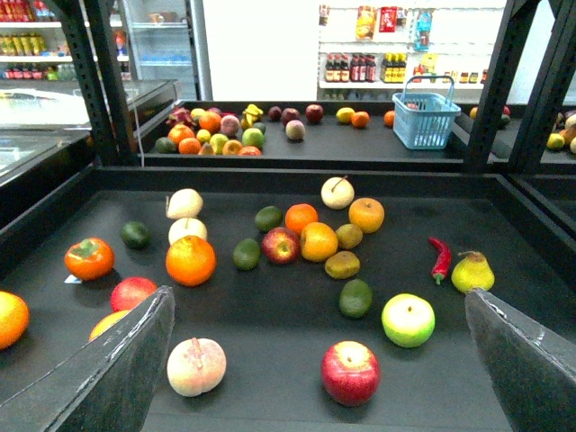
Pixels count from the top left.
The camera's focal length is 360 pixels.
Question: which way should the blue basket at <423, 128> move sideways to be horizontally centered in the image? one word please.
Answer: left

Question: Would the red apple at <351, 368> turn out narrow enough for fingers spreading to 40 millimetres? Return a boolean.
Answer: false

Question: Versus the lemon at <345, 114>, is the green apple at <409, 321> closer or farther in camera depth?
Answer: closer

Question: Hey, can you tell me whether the lemon at <345, 114> is closer to the camera or farther from it than the red apple at <351, 368>?
Answer: farther

Question: is the green apple at <409, 321> more than 40 millimetres across
Return a boolean.
Answer: true

Question: what's the camera-frame offset from the blue basket at <423, 128> to the lemon at <345, 114> (left/right, up/down, forward/back)?
Answer: 244 millimetres to the left / 143 millimetres up / 317 millimetres forward

Question: in the picture, is the lemon at <345, 114> down or up relative to the red apple at <351, 368>?
Answer: up

